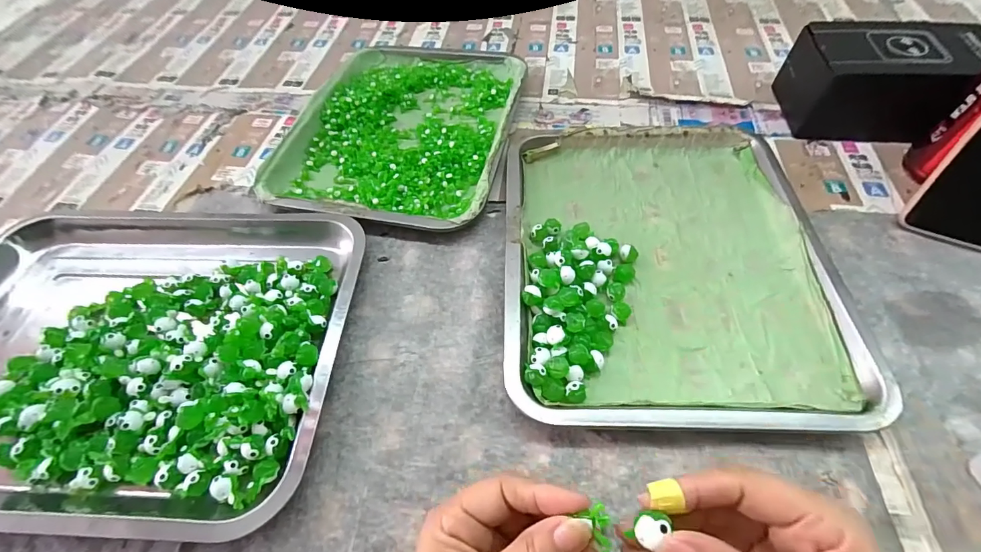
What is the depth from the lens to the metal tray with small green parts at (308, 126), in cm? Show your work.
Edges: (262, 163), (498, 162)
True size across the view ~ 27.6 cm
Size in pixels = sqrt((498 - 262)**2 + (163 - 162)**2) = 236 px
Focal length ~ 420 px
Distance from the camera = focal length * true size / size in pixels = 420 * 27.6 / 236 = 49.1 cm
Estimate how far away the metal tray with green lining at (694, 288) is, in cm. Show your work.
Edges: (504, 388), (900, 388)
True size across the view ~ 34.2 cm
Size in pixels = 900 - 504 = 396 px
Distance from the camera = focal length * true size / size in pixels = 420 * 34.2 / 396 = 36.3 cm
